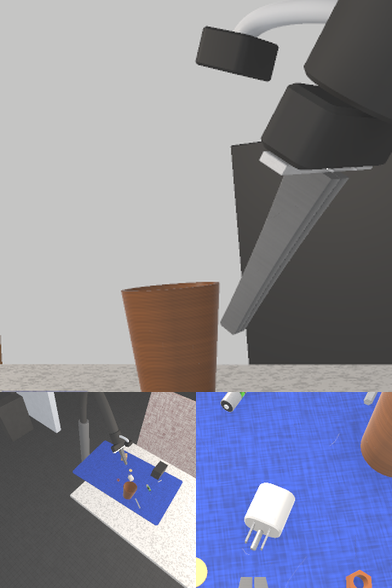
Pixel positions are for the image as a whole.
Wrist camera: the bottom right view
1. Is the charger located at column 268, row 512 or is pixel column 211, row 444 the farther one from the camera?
pixel column 211, row 444
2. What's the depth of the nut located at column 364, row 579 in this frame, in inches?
9.3 inches
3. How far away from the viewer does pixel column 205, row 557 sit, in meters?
0.226 meters
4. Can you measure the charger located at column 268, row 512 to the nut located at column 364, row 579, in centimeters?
9.0 centimeters
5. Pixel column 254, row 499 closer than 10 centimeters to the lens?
no
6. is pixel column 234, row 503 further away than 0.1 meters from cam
yes
